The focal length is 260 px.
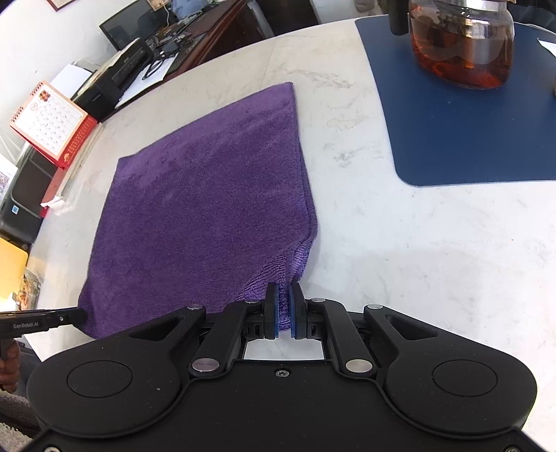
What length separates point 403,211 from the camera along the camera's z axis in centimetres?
18.2

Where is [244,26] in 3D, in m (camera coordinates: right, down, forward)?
(-0.232, -1.262, 1.242)

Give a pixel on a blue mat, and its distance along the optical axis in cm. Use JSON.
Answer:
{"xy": [469, 115], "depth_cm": 18.9}

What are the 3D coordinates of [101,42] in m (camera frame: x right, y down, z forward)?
(-0.990, -1.022, 0.870)

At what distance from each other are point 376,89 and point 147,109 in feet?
1.62

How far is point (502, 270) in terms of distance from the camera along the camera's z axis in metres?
0.13

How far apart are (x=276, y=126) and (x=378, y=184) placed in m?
0.14

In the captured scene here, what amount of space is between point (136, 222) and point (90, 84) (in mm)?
796

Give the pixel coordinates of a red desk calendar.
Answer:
[52,122]

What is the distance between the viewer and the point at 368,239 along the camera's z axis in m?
0.18

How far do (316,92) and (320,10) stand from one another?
1.68 metres

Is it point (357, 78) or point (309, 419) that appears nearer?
point (309, 419)

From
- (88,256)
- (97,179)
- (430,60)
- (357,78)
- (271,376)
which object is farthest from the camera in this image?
(97,179)

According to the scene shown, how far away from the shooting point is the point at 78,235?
0.38 meters

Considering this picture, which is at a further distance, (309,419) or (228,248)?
(228,248)

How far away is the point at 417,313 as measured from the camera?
0.486 ft

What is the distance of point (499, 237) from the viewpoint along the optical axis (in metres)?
0.14

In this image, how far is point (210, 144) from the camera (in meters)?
0.30

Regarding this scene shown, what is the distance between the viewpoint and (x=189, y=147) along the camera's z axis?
323 millimetres
